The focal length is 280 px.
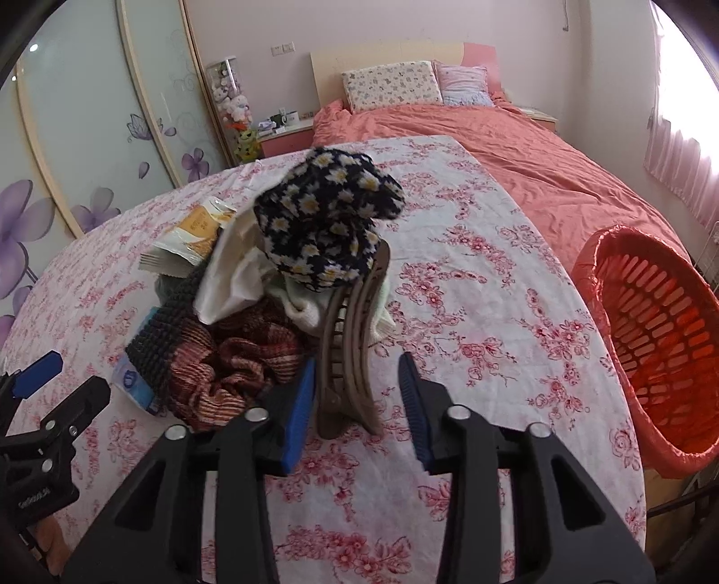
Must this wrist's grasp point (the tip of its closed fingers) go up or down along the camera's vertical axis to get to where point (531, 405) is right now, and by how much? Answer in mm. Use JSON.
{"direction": "down", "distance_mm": 22}

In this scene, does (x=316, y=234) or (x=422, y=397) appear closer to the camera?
(x=422, y=397)

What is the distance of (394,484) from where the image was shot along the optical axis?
103 mm

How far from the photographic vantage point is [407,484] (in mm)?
102

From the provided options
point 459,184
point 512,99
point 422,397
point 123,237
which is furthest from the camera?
point 512,99

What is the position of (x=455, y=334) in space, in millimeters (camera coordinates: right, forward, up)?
(56, 152, -24)

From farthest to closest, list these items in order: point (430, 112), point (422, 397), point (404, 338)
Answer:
point (430, 112), point (404, 338), point (422, 397)

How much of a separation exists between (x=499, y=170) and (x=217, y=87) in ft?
6.61

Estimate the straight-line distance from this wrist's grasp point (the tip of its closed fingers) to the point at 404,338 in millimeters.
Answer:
38

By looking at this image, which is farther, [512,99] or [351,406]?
[512,99]

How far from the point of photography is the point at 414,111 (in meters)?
1.49

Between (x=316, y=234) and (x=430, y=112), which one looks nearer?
(x=316, y=234)

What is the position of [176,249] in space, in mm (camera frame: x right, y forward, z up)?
(-122, 156, 29)

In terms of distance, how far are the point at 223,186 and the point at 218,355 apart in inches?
13.24

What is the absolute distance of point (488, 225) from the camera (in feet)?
0.71

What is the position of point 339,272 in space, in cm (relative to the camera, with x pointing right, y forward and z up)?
(-0.8, 12.4, 0.9)

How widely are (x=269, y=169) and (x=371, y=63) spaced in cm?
192.9

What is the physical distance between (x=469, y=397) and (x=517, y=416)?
0.095 ft

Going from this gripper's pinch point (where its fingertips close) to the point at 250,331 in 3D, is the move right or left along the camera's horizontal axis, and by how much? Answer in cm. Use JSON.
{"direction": "left", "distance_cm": 5.5}

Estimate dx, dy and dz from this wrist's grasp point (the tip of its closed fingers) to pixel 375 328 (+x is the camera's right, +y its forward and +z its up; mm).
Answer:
(9, 30, 16)

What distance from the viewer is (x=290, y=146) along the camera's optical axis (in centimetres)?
173.0

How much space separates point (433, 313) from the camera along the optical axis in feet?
0.54

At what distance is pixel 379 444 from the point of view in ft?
0.39

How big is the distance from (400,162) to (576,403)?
31.8 cm

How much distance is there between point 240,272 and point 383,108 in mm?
1902

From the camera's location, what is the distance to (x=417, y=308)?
0.554ft

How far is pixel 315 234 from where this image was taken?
125 millimetres
